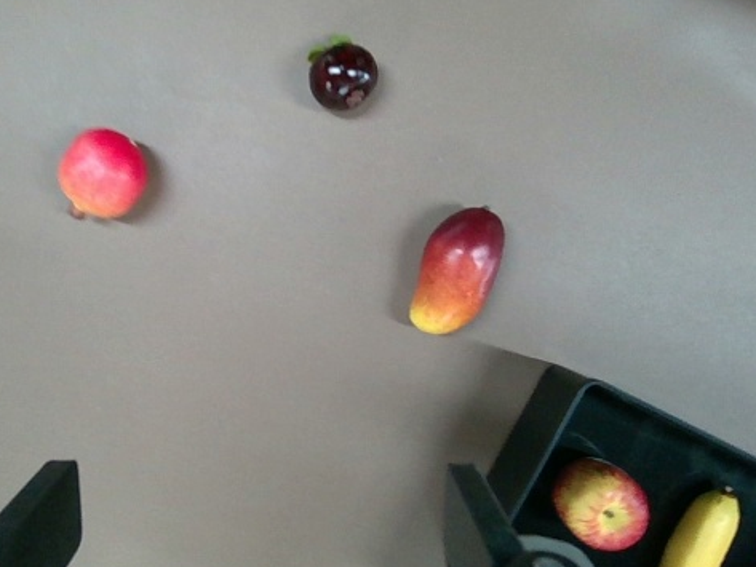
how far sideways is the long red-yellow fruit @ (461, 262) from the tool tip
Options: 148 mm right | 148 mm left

148 mm right

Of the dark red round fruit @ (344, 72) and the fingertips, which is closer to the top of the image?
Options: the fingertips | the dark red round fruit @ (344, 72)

the dark red round fruit @ (344, 72)

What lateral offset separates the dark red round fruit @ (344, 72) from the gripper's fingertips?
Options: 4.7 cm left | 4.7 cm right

4.7 cm right

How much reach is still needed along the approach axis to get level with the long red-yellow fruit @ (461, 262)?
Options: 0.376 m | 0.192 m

0.376 m

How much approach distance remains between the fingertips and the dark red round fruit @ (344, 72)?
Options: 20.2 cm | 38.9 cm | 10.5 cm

38.9 cm

